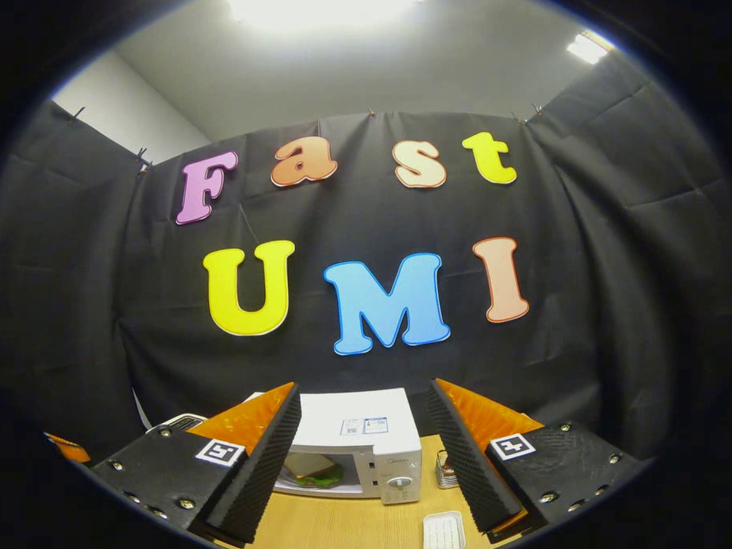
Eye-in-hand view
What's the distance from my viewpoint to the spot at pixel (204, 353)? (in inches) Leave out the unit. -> 27.1
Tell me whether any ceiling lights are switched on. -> Yes, they are on.
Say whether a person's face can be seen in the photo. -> No, no face is visible.
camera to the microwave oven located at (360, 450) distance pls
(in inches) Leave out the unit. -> 13.3
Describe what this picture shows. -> A fisheye view past two gripper fingers shows a white microwave on a wooden surface, in front of a black curtain with colorful letters spelling "Fast UMI".
